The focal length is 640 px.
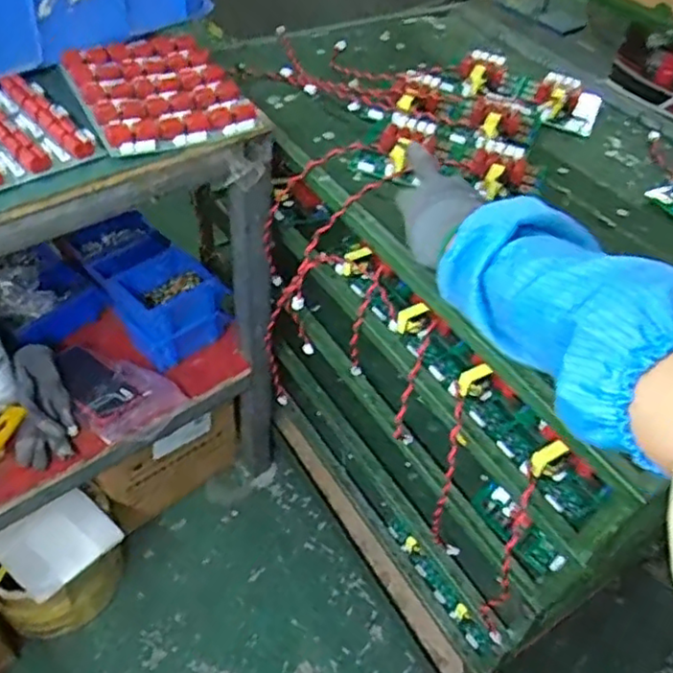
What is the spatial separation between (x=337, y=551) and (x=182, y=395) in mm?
428

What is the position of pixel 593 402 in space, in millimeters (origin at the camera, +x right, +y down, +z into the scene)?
(135, 34, 335)

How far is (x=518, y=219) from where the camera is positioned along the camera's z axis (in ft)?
1.533

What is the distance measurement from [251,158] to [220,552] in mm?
716

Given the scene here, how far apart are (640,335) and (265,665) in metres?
0.913

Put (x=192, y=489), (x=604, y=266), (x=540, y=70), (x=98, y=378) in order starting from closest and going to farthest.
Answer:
(x=604, y=266), (x=98, y=378), (x=540, y=70), (x=192, y=489)

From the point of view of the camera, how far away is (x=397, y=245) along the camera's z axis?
65.3 centimetres

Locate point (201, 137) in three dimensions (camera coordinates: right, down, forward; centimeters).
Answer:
(-13.7, -20.2, 65.3)

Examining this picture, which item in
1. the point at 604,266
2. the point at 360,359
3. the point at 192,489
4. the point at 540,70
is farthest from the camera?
the point at 192,489

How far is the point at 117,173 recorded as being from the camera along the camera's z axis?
0.627m

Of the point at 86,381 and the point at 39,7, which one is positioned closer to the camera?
the point at 39,7

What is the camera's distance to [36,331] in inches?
37.19

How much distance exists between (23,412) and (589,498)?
692 mm

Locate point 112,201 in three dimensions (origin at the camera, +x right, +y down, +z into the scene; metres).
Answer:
(-0.224, -0.135, 0.642)

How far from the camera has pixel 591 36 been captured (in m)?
2.446

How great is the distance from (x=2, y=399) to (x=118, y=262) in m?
0.277

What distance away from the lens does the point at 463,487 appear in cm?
77.5

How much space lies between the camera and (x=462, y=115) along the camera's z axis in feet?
2.878

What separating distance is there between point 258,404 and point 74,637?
18.75 inches

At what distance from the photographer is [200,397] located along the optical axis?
949 mm

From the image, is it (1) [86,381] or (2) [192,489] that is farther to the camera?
(2) [192,489]

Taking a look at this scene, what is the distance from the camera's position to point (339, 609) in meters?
1.083
